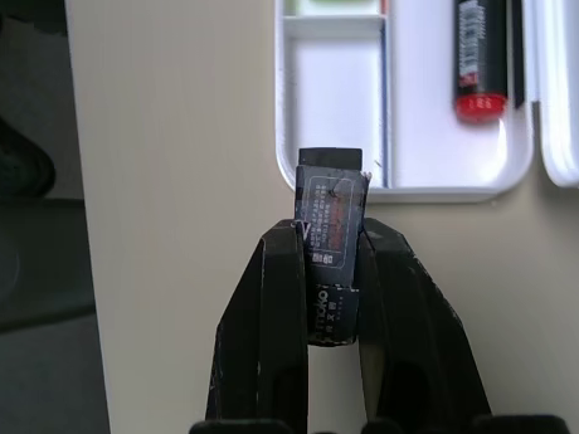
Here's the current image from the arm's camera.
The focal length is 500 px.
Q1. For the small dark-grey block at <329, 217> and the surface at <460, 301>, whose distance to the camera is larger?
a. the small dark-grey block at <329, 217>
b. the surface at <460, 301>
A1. b.

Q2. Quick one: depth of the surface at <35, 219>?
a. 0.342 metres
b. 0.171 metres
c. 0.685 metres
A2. a.

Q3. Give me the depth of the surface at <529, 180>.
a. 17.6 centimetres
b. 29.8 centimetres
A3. a.

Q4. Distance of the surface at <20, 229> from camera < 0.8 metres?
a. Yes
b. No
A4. a.

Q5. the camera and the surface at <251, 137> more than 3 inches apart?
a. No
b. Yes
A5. b.

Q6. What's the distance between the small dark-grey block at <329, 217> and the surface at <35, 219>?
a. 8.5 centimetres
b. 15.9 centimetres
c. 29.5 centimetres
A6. c.

